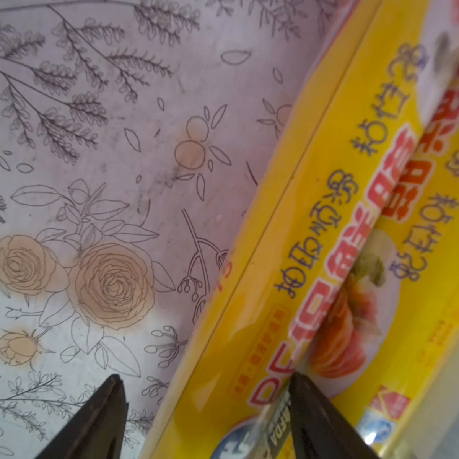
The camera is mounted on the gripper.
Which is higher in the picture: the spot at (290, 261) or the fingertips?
The spot at (290, 261).

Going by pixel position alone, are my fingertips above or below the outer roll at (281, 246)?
Below.

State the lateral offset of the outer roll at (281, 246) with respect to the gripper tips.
0.8 in to the right.

